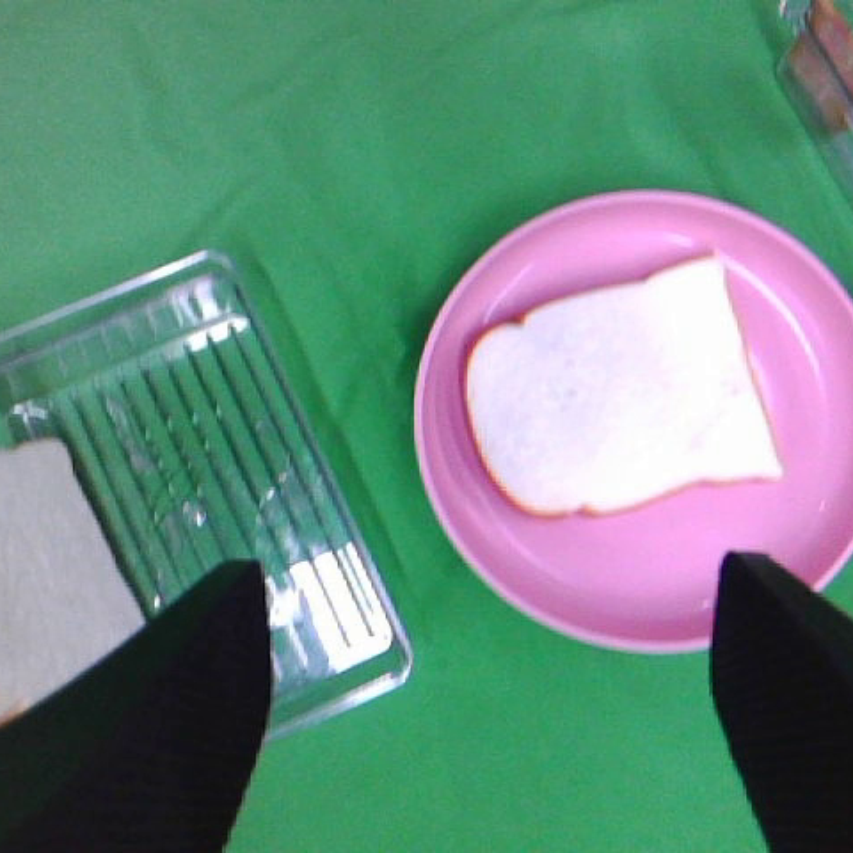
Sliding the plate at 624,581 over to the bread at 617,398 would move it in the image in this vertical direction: up.
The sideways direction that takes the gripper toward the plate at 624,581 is right.
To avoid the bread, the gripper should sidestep left.
